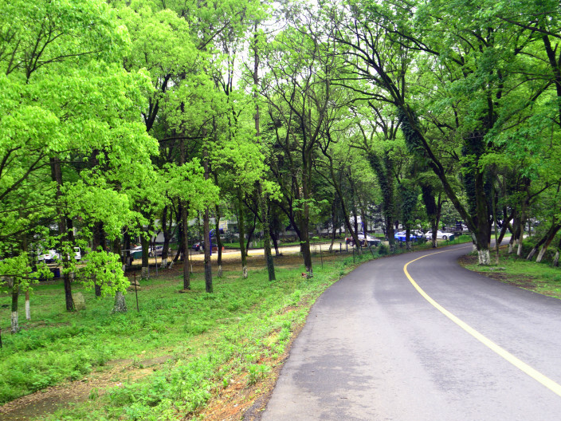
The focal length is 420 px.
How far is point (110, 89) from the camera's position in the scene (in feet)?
29.3

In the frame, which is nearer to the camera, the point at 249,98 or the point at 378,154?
the point at 249,98

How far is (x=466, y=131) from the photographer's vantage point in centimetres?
2663

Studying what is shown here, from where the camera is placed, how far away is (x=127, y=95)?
11.1 metres

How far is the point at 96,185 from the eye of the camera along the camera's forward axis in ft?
37.9

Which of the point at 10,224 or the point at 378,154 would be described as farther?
the point at 378,154

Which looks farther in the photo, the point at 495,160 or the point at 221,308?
the point at 495,160

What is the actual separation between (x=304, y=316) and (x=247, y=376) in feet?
15.4

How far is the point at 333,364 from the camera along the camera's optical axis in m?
6.85

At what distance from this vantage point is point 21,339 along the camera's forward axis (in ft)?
40.4

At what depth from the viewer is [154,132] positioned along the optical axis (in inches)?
997

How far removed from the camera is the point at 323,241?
6484 cm

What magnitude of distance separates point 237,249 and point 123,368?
154ft

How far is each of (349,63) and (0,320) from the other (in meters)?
22.6

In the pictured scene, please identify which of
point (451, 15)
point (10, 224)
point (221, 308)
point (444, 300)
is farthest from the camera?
point (451, 15)

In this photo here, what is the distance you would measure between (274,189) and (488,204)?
24111 mm

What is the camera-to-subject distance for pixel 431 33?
22221mm

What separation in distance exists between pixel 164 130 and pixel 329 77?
33.7ft

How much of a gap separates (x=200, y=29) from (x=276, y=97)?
32.3 feet

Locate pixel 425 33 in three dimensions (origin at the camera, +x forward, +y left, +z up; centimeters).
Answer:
(2319, -763, 944)

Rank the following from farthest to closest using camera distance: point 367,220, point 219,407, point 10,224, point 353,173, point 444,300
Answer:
point 367,220
point 353,173
point 444,300
point 10,224
point 219,407

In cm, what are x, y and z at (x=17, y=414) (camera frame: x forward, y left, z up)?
(790, 535, -414)

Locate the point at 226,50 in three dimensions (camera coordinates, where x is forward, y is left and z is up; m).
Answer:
(23.74, 3.12, 9.12)
